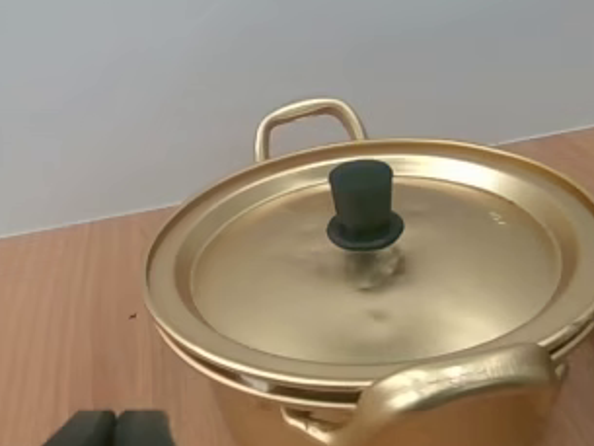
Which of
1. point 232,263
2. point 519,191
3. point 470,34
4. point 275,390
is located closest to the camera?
point 275,390

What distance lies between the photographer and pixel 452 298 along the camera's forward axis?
9.99 inches

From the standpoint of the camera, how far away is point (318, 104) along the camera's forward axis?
14.45 inches

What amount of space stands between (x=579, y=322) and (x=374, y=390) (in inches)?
2.74

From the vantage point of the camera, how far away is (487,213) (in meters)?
0.301

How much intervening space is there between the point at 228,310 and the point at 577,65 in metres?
0.326

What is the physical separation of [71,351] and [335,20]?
24.3 centimetres

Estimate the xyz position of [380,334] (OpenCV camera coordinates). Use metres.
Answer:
(0.025, 0.035, 0.240)

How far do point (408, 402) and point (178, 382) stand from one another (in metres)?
0.171

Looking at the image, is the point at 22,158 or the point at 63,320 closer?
the point at 63,320

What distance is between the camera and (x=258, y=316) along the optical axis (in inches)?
10.21

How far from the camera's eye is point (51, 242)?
47.0cm

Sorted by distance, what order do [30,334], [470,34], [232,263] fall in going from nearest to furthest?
[232,263]
[30,334]
[470,34]

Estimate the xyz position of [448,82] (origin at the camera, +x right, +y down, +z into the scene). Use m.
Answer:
(0.092, -0.086, 0.486)

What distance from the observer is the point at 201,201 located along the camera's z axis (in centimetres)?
33.3

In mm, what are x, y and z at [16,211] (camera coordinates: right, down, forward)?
(-183, -8, 478)

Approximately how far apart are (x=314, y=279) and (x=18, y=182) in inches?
10.89

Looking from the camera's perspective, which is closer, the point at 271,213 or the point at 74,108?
the point at 271,213

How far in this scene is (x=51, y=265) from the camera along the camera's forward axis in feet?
1.461

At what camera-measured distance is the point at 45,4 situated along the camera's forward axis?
0.419 m

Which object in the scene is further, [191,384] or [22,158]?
[22,158]

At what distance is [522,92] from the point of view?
497 mm

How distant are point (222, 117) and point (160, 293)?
216 mm
